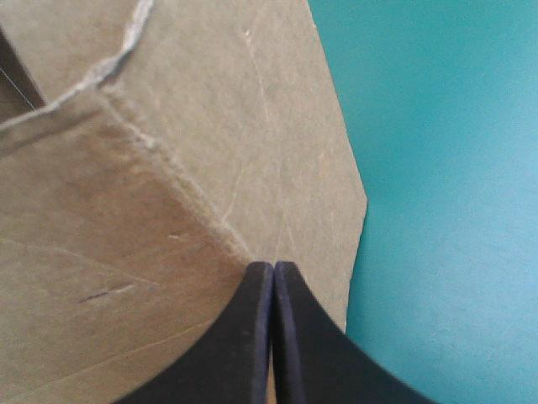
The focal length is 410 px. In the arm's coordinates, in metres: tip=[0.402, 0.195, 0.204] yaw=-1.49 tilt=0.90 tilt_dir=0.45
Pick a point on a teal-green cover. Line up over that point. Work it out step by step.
Teal-green cover: pixel (435, 77)
Where the gripper would land: (361, 334)
Error right in the picture ≈ 0.060 m
Error up in the picture ≈ 0.153 m
Picture right, in the arm's axes = (cos(yaw), sin(yaw)) = (cos(-1.49), sin(-1.49)) = (0.081, -0.997)
Picture up, in the arm's axes = (-sin(yaw), cos(yaw)) = (0.997, 0.081)
Move = error right × picture right + error up × picture up = 0.060 × (0.081, -0.997) + 0.153 × (0.997, 0.081) = (0.157, -0.047) m
Goal = tip + move = (0.402, 0.195) + (0.157, -0.047) = (0.559, 0.148) m
Length of the move = √(0.157² + (-0.047)²) = 0.164 m
Already lined up (within 0.02 m)? 0.164 ≥ 0.02, so no
